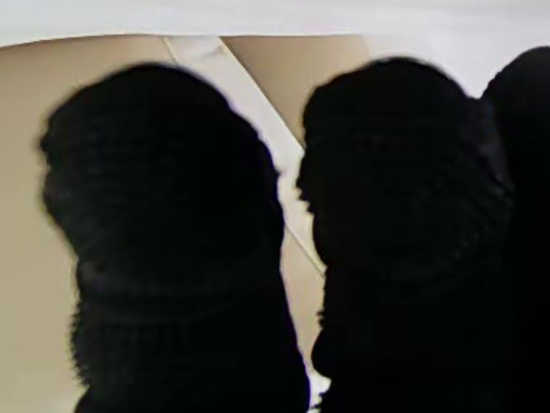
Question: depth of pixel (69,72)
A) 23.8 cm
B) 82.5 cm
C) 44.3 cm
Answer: C) 44.3 cm

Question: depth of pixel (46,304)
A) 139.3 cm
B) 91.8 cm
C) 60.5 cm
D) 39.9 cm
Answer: D) 39.9 cm

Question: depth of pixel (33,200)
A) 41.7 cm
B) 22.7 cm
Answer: A) 41.7 cm

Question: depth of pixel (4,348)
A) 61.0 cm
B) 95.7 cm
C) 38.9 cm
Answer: C) 38.9 cm

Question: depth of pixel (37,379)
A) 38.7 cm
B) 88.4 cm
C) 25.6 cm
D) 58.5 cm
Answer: A) 38.7 cm

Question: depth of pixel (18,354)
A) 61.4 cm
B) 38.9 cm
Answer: B) 38.9 cm

